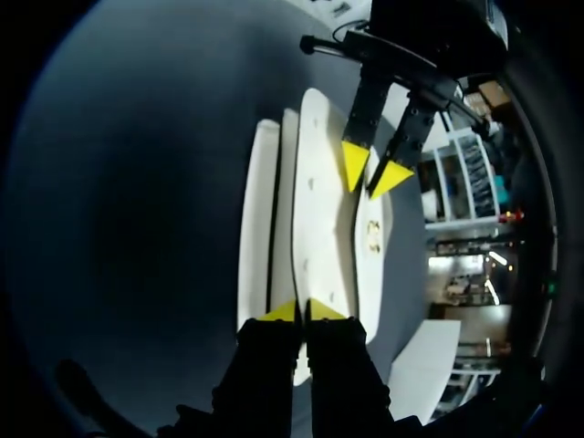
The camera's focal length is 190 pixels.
Which object lies further away from the lens, pixel (465, 223) or pixel (174, 115)? Answer in a sentence.
My answer is pixel (465, 223).
For this image, is the camera closer to pixel (269, 190) or not, when compared with pixel (287, 318)?
Nope.
Is pixel (140, 162) nearer to the camera than pixel (181, 141), or the other way round? Answer in a sentence.
The nearer one is pixel (140, 162).
Tell me the distance from the viewpoint to pixel (149, 181). Tell me briefly.
Around 96 mm.
Determine the distance from pixel (465, 223) to pixel (174, 115). Tell me briefly.
Around 2434 mm, point to point.
